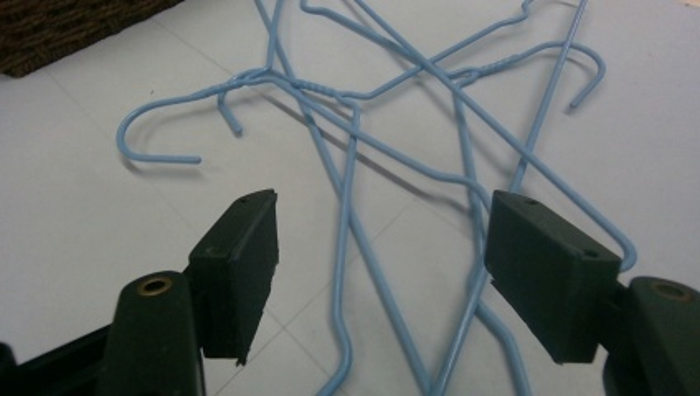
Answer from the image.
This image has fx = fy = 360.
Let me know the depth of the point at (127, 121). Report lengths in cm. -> It's 24cm away.
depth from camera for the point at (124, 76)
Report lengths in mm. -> It's about 264mm away.
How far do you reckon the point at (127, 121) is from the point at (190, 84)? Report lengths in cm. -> Somewhere around 5cm.
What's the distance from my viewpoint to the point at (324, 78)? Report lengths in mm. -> 255mm, roughly.
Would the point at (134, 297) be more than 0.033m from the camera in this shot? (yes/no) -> Yes
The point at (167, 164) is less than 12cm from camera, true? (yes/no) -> No
